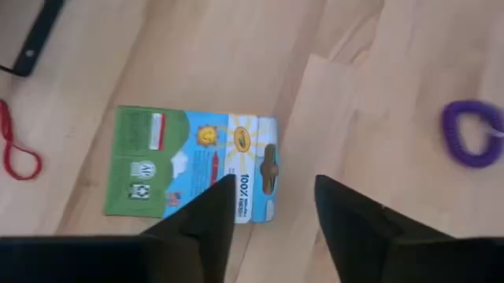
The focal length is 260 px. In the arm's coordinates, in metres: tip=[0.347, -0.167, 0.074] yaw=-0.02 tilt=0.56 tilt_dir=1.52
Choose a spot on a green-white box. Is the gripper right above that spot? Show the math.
Green-white box: pixel (193, 163)
Spot straight below the gripper: (268, 191)
Error right in the image ≈ -0.048 m
Error up in the image ≈ 0.017 m
Image right, in the arm's axes = (cos(yaw), sin(yaw)) = (cos(-0.02), sin(-0.02)) = (1.000, -0.020)
Image up, in the arm's axes = (-sin(yaw), cos(yaw)) = (0.020, 1.000)
Move = error right × image right + error up × image up = -0.048 × (1.000, -0.020) + 0.017 × (0.020, 1.000) = (-0.048, 0.018) m
Target = tip + move = (0.347, -0.167) + (-0.048, 0.018) = (0.299, -0.149) m
Distance to move = √((-0.048)² + 0.018²) = 0.051 m
Lined up (within 0.02 m)? 0.051 ≥ 0.02, so no
